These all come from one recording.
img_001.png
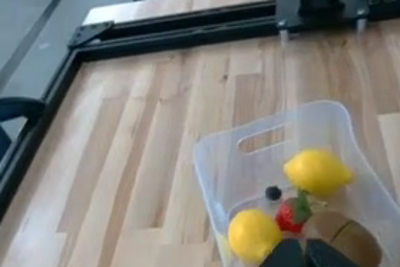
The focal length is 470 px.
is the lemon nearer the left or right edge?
right
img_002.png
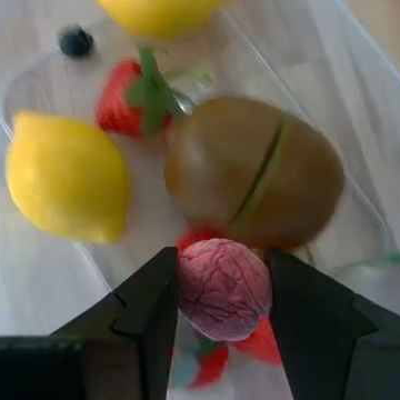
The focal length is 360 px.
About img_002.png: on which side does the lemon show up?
left
